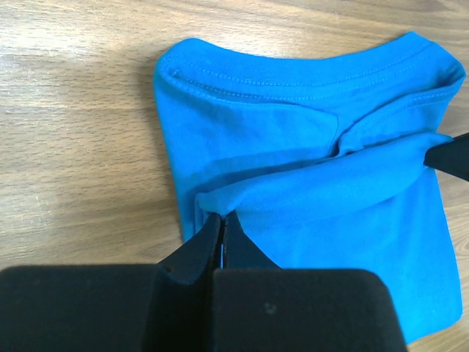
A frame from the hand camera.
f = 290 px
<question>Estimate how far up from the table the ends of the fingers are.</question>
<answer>The drop is 2.2 cm.</answer>
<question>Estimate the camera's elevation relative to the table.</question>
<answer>The camera is at 15.0 cm.</answer>
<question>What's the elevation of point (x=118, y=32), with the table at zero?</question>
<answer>It's 0.0 cm up.</answer>
